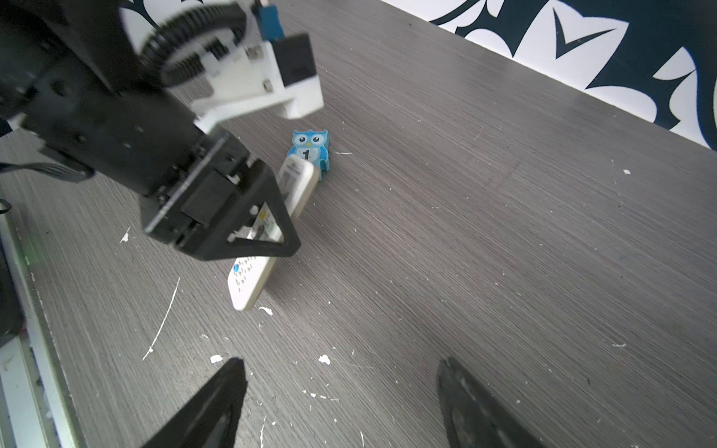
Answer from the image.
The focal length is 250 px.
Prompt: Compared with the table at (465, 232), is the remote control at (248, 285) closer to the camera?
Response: Yes.

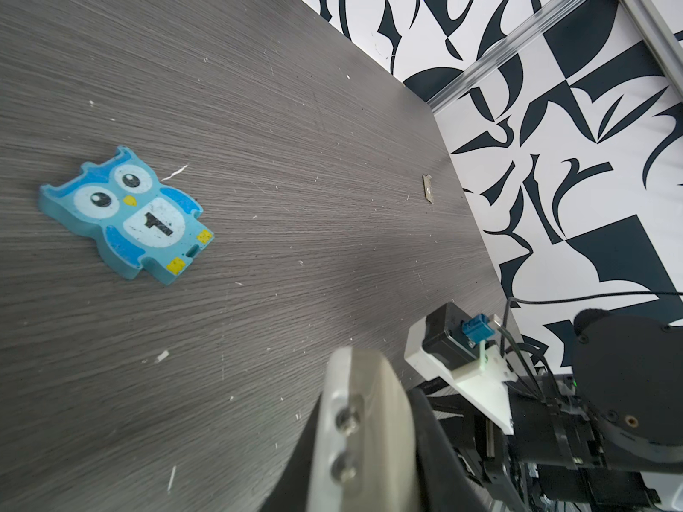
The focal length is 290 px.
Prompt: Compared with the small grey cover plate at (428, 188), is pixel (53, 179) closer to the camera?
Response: Yes.

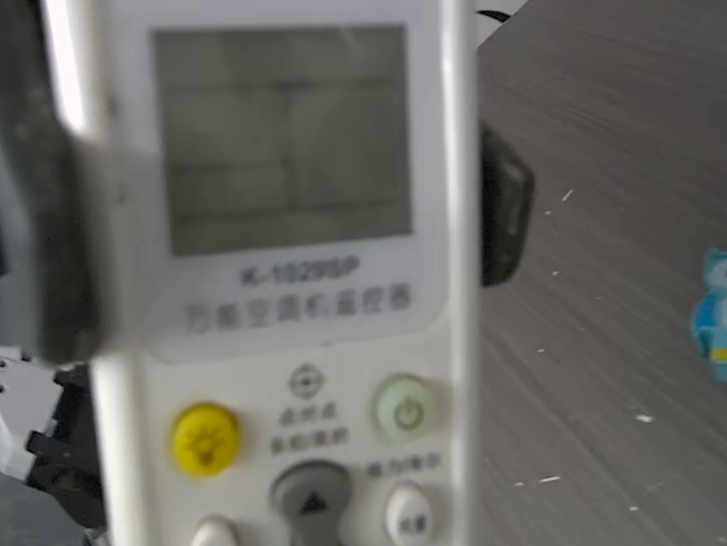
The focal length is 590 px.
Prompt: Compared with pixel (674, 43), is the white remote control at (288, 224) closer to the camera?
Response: Yes.

